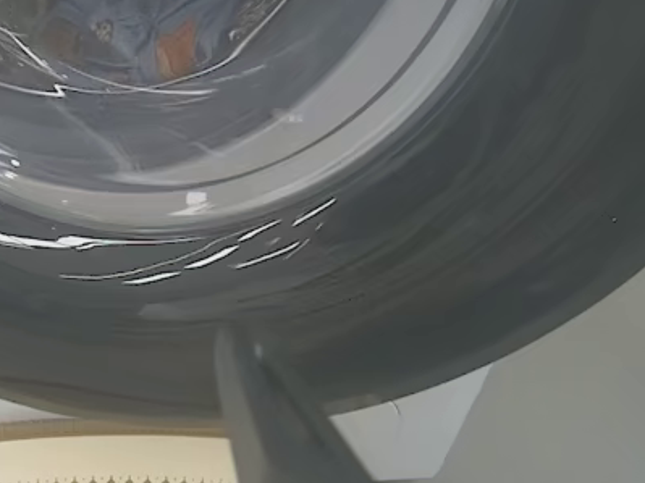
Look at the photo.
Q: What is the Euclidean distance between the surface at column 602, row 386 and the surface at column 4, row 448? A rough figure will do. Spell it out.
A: Fifty-seven centimetres.
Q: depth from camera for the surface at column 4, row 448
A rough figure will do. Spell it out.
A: Forty-five centimetres.
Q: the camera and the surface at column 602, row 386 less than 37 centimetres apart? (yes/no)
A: No.
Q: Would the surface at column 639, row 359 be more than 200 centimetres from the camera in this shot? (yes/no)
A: No.
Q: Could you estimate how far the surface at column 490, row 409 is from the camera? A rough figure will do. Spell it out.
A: Seventy-six centimetres.
